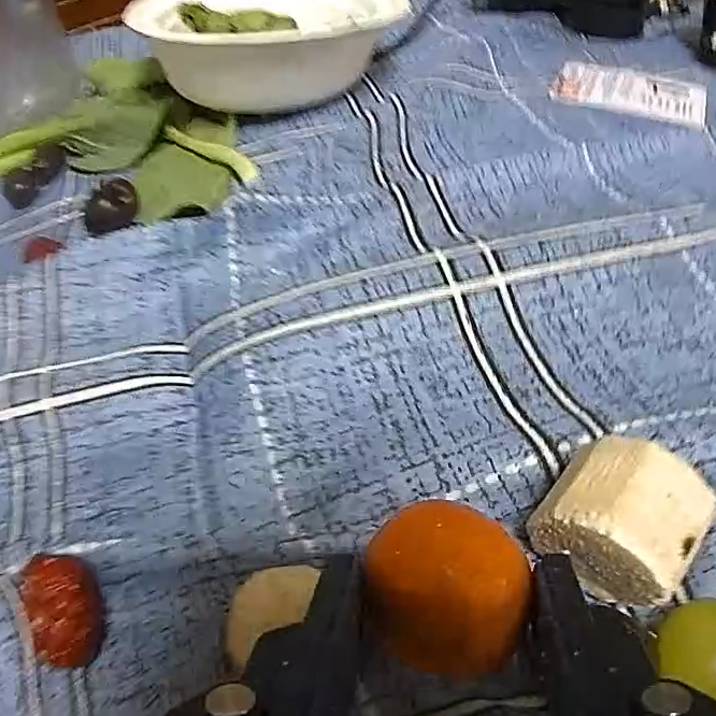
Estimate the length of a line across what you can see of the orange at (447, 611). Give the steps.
Physical size: about 3.3 cm
Endpoints: (447, 502), (447, 674)
Size in the image = 674 - 502 = 172 px
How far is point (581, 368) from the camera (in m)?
0.20
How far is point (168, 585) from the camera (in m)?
0.15
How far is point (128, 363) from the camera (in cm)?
19.7
